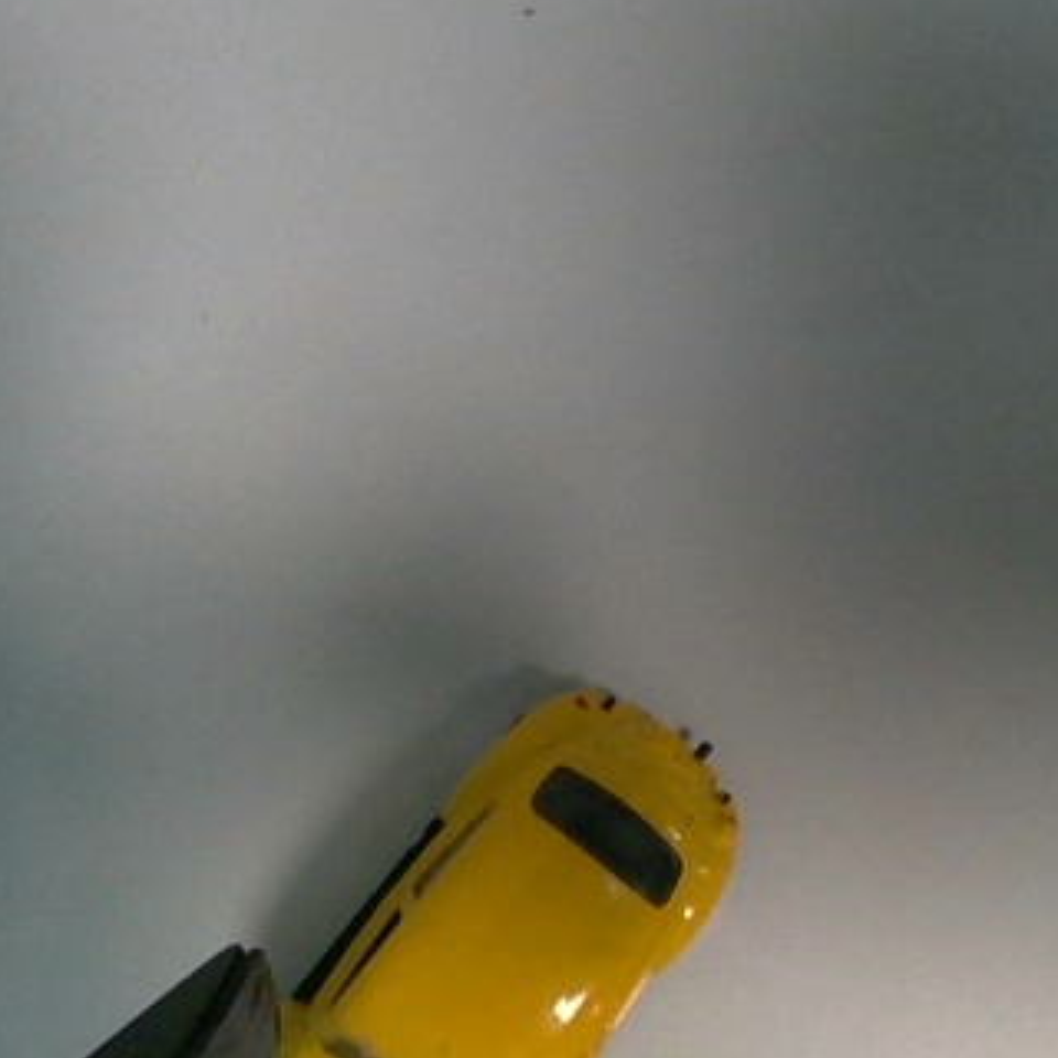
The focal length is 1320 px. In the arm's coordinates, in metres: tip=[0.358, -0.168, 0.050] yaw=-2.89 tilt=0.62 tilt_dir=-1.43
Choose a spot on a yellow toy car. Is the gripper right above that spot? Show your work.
Yellow toy car: pixel (487, 996)
Where the gripper would land: (664, 881)
Gap right in the picture ≈ -0.025 m
Gap up in the picture ≈ -0.017 m
Picture right, in the arm's axes = (cos(yaw), sin(yaw)) = (cos(-2.89), sin(-2.89)) = (-0.969, -0.249)
Picture up, in the arm's axes = (-sin(yaw), cos(yaw)) = (0.249, -0.969)
Move = gap right × picture right + gap up × picture up = -0.025 × (-0.969, -0.249) + (-0.017) × (0.249, -0.969) = (0.020, 0.023) m
Target = tip + move = (0.358, -0.168) + (0.020, 0.023) = (0.378, -0.145) m
Length of the move = √(0.020² + 0.023²) = 0.030 m
Lined up (within 0.02 m)? 0.030 ≥ 0.02, so no
